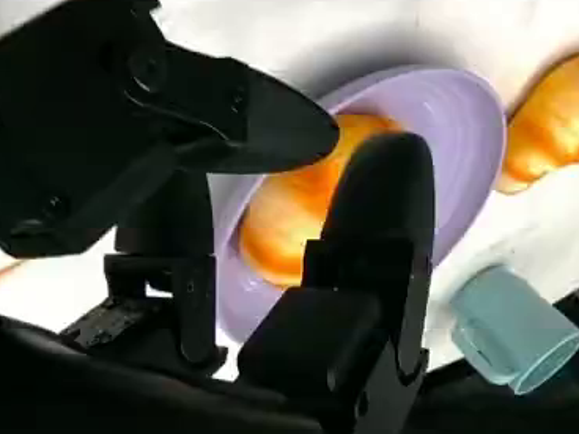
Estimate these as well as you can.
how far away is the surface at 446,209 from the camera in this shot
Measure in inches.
I'd estimate 15 in.
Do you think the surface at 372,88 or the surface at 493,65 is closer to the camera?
I'd say the surface at 372,88.
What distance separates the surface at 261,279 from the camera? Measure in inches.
Close to 14 in.
